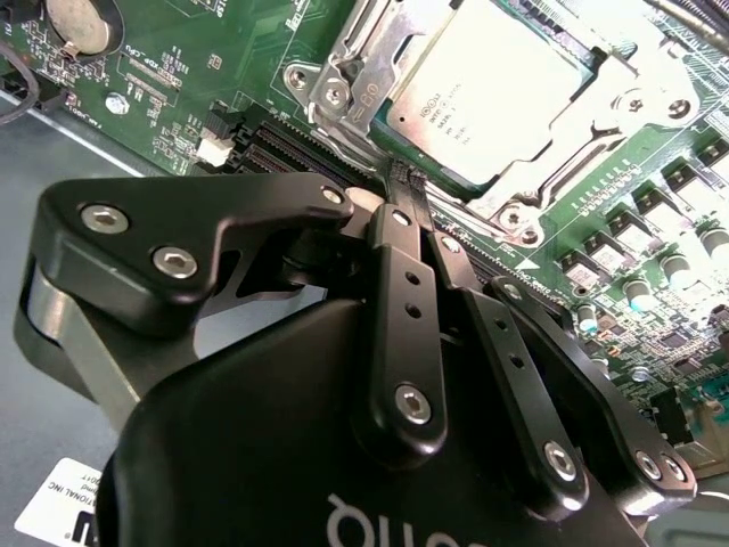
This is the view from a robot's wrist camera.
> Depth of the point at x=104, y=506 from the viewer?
The point at x=104, y=506 has a depth from the camera of 5.3 centimeters.
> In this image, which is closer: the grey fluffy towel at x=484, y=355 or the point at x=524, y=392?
I don't see any grey fluffy towel in this image.
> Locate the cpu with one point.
x=489, y=96
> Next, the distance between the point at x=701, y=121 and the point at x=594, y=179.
From the point at x=701, y=121 to the point at x=594, y=179 it is 3.1 centimeters.
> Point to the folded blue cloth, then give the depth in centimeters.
This photo doesn't show any folded blue cloth.
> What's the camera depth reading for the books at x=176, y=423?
This photo doesn't show any books.
